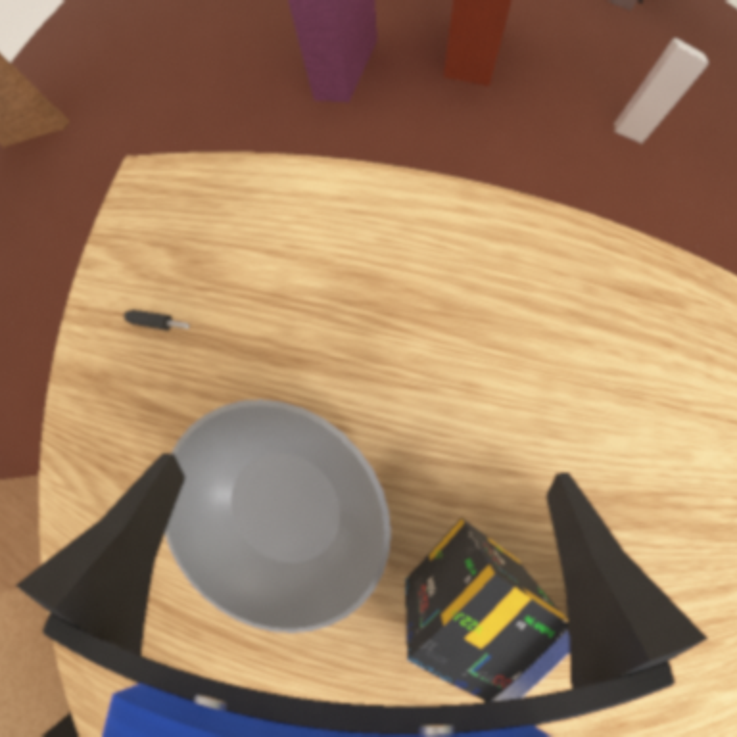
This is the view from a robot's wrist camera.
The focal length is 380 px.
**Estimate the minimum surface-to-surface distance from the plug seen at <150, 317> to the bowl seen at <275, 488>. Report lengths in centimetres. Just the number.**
7.2

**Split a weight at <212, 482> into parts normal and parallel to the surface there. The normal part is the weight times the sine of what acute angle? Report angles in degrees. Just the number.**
45

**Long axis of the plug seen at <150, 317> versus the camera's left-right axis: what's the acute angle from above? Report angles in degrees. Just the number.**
11

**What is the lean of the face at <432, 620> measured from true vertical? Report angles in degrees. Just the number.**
1

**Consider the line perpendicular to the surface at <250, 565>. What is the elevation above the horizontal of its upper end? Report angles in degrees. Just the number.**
49

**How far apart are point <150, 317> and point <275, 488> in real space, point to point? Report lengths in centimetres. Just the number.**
13.9

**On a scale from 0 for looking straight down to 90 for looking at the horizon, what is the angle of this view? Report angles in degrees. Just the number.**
8

